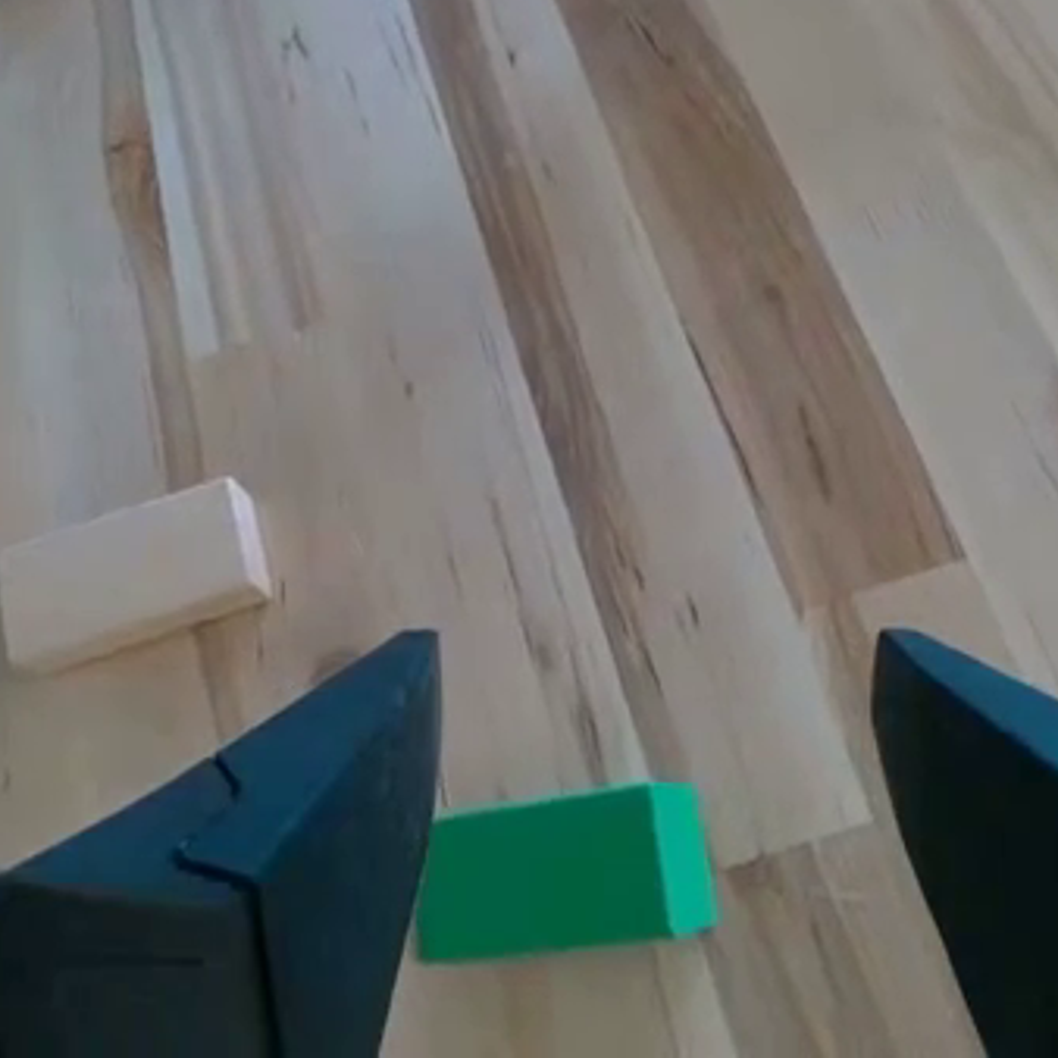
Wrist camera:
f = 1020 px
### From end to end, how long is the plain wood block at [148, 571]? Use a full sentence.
Taking its longest dimension, the plain wood block at [148, 571] measures about 2.5 inches.

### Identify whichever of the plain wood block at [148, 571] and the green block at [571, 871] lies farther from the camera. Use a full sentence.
Comparing how far the plain wood block at [148, 571] and the green block at [571, 871] are from the camera, the farther is the plain wood block.

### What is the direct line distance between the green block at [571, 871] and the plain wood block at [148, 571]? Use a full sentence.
The real-world distance between the green block at [571, 871] and the plain wood block at [148, 571] is approximately 4.8 inches.

